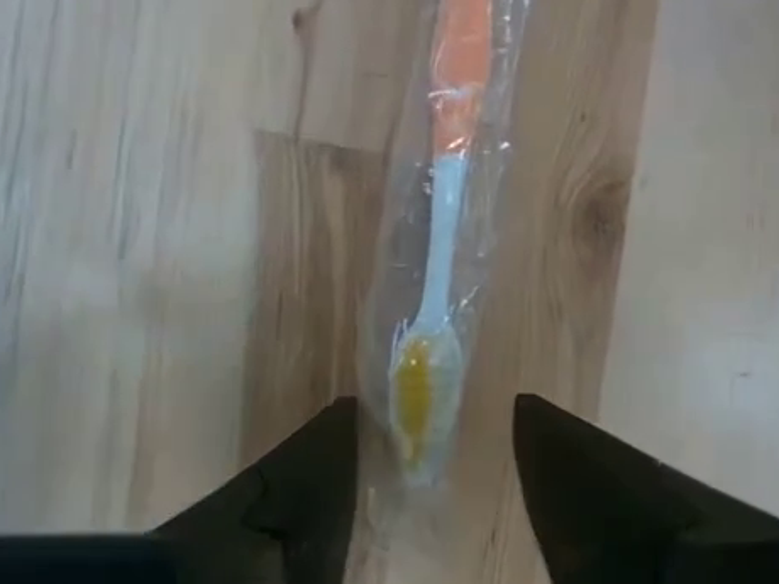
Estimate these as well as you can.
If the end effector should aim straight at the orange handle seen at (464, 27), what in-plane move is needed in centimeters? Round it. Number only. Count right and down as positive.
1, -7

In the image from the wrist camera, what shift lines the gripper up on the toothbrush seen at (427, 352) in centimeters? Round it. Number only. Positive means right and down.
0, -1

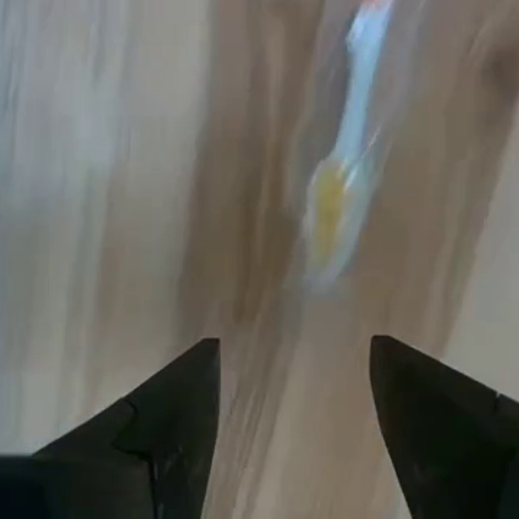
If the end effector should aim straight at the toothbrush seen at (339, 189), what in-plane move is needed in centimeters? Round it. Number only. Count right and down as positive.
1, -3

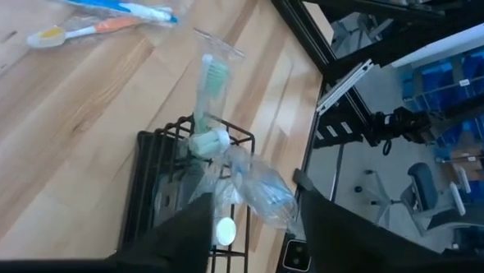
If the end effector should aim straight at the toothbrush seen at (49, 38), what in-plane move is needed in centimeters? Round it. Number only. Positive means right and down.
-17, -7

